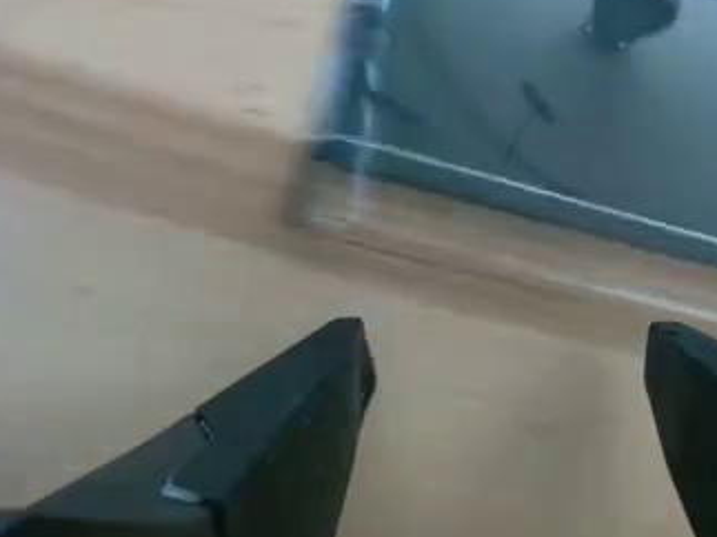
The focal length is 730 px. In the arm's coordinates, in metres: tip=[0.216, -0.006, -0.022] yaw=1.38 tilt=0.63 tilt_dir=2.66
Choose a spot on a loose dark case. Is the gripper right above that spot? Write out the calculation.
Loose dark case: at (653, 109)
Spot straight below the gripper: (516, 367)
Gap right in the picture ~ 0.030 m
Gap up in the picture ~ 0.050 m
Picture right, in the arm's axes = (cos(yaw), sin(yaw)) = (cos(1.38), sin(1.38)) = (0.190, 0.982)
Picture up, in the arm's axes = (-sin(yaw), cos(yaw)) = (-0.982, 0.190)
Move = gap right * picture right + gap up * picture up = 0.030 * (0.190, 0.982) + 0.050 * (-0.982, 0.190) = (-0.043, 0.039) m
Target = tip + move = (0.216, -0.006) + (-0.043, 0.039) = (0.173, 0.033) m
Distance to move = sqrt((-0.043)**2 + 0.039**2) = 0.058 m
Lined up (within 0.02 m)? 0.058 >= 0.02, so no
